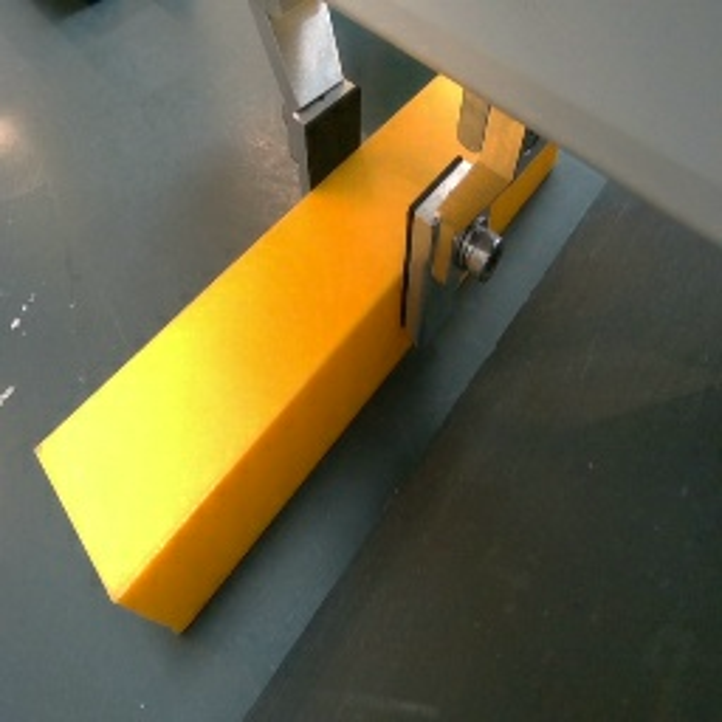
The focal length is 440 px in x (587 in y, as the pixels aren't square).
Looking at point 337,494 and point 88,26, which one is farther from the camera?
point 88,26

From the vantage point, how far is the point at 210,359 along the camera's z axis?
108 millimetres

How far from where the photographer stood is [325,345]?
0.354 feet

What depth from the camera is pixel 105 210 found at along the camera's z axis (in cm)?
18.6

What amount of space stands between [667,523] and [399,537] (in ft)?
0.192

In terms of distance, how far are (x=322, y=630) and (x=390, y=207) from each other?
87 millimetres

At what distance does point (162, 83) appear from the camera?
0.728 ft

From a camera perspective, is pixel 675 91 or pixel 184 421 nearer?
pixel 675 91

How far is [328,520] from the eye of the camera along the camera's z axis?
13.3 cm

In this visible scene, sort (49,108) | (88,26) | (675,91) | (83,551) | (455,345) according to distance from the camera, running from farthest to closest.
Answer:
(88,26), (49,108), (455,345), (83,551), (675,91)

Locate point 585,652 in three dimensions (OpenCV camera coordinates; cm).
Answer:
(3.5, 3.3, 6.6)

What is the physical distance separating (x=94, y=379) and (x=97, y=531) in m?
0.074

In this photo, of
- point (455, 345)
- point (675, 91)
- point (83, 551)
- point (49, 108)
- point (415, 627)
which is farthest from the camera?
point (49, 108)

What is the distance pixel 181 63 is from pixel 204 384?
0.181 metres

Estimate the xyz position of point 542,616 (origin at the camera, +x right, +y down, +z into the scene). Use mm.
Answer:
(32, 33, 74)

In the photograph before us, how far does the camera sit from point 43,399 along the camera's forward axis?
15.0cm

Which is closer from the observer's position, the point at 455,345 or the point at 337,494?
the point at 337,494

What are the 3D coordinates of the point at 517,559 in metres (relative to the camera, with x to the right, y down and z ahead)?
(0.032, 0.029, 0.085)

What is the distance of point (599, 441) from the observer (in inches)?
3.59

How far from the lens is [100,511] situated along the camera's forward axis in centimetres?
9.4

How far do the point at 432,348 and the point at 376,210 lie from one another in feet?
0.154

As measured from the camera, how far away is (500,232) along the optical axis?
17.6 centimetres

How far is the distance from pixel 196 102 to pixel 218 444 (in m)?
0.166
